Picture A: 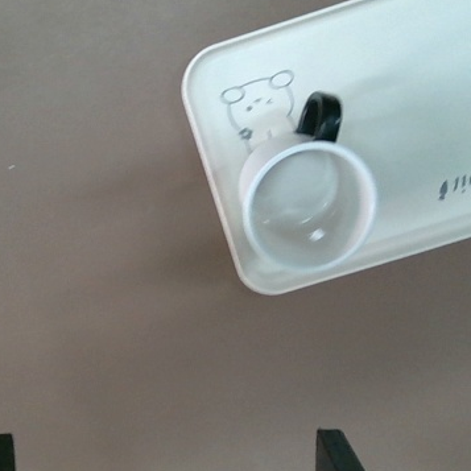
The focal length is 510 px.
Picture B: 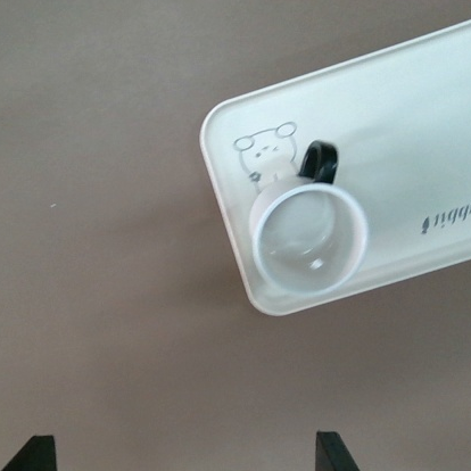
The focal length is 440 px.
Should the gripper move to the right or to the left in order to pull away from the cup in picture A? left
